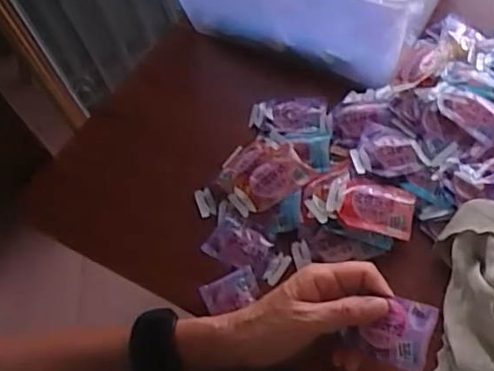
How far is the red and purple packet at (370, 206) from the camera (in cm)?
49.7
